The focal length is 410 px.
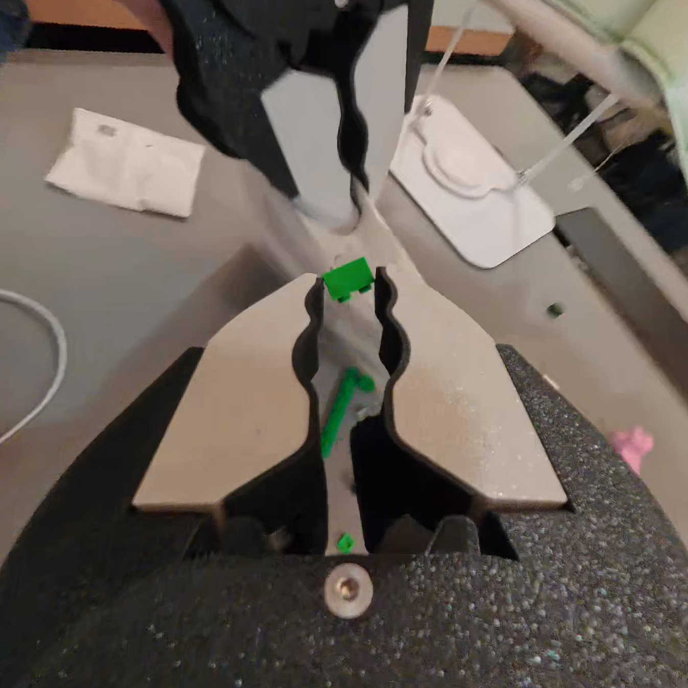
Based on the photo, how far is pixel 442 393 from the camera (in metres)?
0.08

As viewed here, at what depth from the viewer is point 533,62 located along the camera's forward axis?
7.868 ft

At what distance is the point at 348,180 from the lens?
0.16 meters

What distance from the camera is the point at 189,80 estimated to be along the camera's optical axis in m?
0.10

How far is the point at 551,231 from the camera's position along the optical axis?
447 millimetres

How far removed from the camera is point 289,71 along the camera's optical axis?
0.11 m

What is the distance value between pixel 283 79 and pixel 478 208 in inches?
13.99

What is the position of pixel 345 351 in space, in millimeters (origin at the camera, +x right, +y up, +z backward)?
(1, -4, -301)

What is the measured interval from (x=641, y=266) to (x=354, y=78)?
50.7cm

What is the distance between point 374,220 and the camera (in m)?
0.17

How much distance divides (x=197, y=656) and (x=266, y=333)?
0.06 m

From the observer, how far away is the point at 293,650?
0.05m

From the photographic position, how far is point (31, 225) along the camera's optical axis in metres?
0.26

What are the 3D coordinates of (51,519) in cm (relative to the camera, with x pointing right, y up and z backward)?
(-4.3, -2.6, -6.5)

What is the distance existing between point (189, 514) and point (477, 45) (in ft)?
2.24

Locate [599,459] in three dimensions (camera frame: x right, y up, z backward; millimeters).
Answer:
(43, -19, -70)
